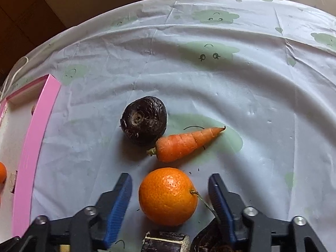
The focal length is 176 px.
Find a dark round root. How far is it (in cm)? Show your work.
Position in the image: (144, 119)
Edges: (128, 138), (162, 101)
Span in the image = √((162 − 128)² + (138 − 101)²) = 50 px
True span ≈ 4.2 cm
Distance = focal length × true span ÷ span in the image = 176 × 4.2 ÷ 50 = 14.8 cm
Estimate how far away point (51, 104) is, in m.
0.225
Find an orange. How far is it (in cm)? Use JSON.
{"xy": [168, 196], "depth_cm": 10.0}
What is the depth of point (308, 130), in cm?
11.9
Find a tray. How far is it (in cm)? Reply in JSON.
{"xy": [28, 148], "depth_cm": 17.4}
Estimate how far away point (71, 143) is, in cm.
18.6
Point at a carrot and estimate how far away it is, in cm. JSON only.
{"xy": [188, 141], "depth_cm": 13.4}
